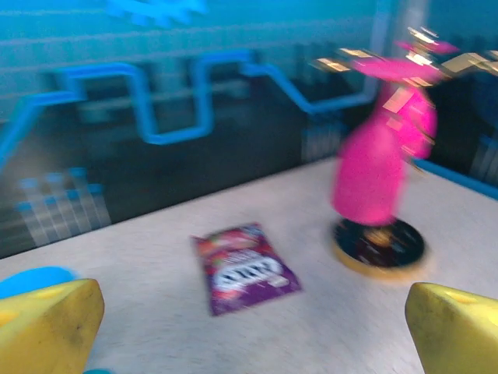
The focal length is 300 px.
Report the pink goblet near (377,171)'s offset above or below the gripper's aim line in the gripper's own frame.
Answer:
Down 62 mm.
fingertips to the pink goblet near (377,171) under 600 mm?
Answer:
Yep.
